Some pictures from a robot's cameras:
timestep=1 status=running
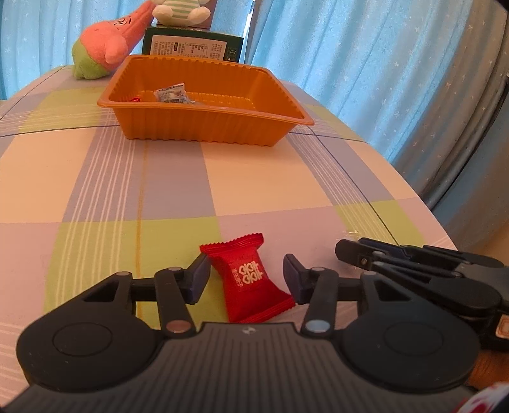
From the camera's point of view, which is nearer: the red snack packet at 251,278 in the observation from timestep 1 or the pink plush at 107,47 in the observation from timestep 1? The red snack packet.
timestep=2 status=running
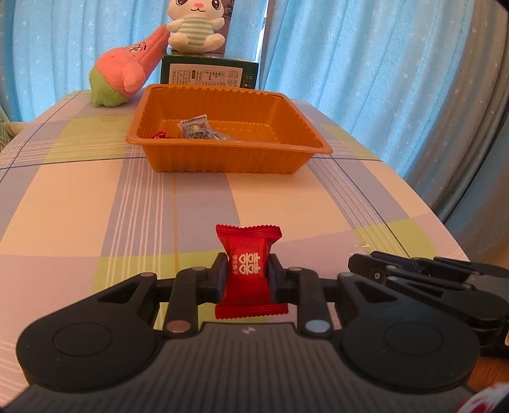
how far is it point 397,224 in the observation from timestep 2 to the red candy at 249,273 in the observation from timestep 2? 30.1 cm.
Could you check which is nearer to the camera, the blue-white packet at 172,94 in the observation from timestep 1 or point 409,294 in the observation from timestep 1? Point 409,294 in the observation from timestep 1.
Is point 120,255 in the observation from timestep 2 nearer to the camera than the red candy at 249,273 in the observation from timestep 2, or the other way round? The red candy at 249,273 in the observation from timestep 2.
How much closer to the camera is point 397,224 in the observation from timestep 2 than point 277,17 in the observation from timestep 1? 31.2 cm.
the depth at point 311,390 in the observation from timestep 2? 3.7 cm.
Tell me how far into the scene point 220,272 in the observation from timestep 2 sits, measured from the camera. 10.5 cm.
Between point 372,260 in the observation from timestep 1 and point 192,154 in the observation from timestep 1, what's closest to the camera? Point 372,260 in the observation from timestep 1.
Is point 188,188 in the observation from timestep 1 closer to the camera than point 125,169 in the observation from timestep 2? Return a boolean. True
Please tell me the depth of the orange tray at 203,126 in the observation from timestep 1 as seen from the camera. 28.3 cm.
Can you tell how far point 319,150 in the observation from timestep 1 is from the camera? 38.4 cm.
